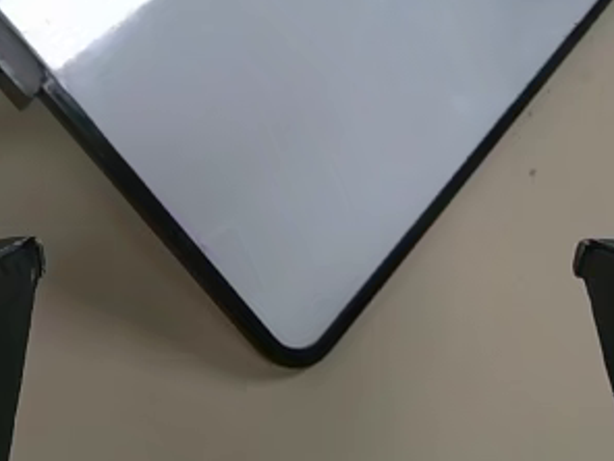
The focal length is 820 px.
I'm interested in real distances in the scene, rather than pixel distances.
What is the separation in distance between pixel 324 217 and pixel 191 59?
5.4 centimetres

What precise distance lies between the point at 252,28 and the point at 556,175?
9.9 centimetres

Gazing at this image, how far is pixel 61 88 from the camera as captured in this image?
0.604 feet

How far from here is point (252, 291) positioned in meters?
0.205

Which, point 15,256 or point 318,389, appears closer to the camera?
point 15,256

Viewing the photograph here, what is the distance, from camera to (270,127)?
8.36 inches

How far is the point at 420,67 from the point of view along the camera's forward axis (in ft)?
0.786

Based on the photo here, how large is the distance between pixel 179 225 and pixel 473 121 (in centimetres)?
10.0

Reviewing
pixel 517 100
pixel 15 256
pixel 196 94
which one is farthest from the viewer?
pixel 517 100

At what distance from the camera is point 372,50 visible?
9.13 inches

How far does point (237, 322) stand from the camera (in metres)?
0.203

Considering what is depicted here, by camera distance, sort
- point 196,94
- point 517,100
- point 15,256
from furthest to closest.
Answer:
1. point 517,100
2. point 196,94
3. point 15,256

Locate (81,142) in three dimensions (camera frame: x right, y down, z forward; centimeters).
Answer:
(-5.3, -2.1, 18.8)

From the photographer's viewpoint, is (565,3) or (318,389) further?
(565,3)

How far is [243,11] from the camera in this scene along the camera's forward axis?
0.697ft

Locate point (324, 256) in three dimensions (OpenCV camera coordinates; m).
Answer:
(0.004, 0.007, 0.216)

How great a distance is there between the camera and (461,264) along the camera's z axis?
226 millimetres

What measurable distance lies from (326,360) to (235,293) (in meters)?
0.029

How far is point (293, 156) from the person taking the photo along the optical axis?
21.5 centimetres

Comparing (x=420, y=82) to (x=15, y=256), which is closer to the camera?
(x=15, y=256)

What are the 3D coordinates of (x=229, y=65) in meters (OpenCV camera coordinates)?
(-0.020, -0.042, 0.208)

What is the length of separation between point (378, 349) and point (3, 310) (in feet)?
0.443
